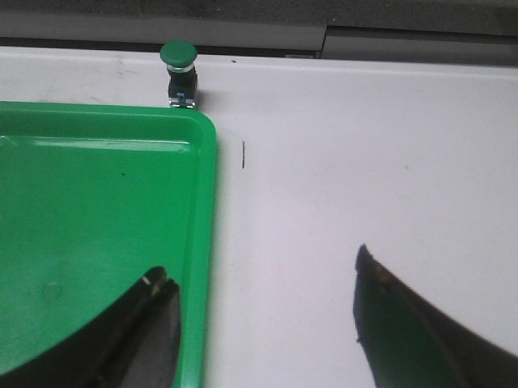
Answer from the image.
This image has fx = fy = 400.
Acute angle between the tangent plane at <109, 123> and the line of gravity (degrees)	17
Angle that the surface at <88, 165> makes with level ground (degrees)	0
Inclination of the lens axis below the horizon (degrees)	57
